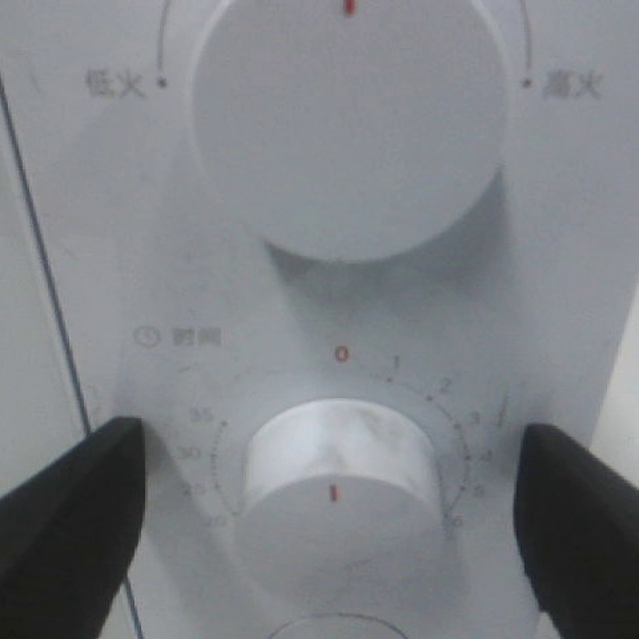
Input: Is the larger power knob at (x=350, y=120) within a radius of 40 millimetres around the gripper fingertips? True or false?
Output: False
